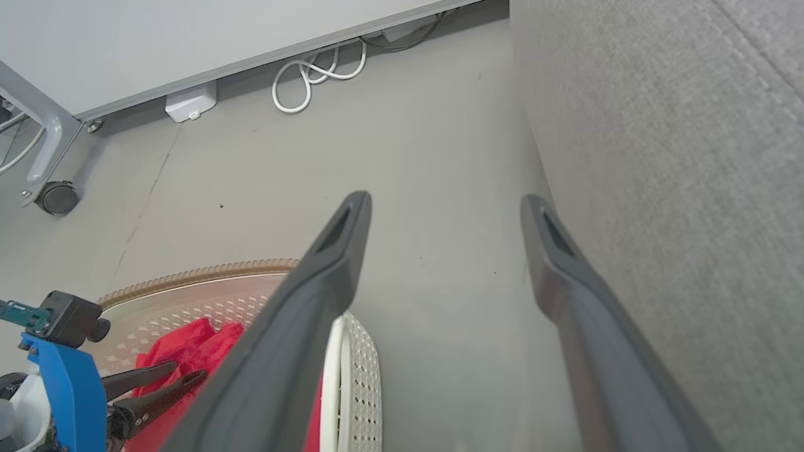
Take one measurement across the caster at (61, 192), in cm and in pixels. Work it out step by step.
True size ≈ 6.6 cm
Edge pixels: (47, 212), (70, 182)
Apparent size = sqrt((70 - 47)^2 + (212 - 182)^2) = 38 px
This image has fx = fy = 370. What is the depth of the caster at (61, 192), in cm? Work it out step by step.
Distance = focal length * true size / apparent size = 370 * 6.6 / 38 = 64.3 cm
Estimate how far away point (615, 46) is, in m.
0.165
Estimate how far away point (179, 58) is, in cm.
65.6
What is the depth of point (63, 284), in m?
0.571
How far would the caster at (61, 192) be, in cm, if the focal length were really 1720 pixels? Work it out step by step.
Distance = focal length * true size / apparent size = 1720 * 6.6 / 38 = 298.7 cm
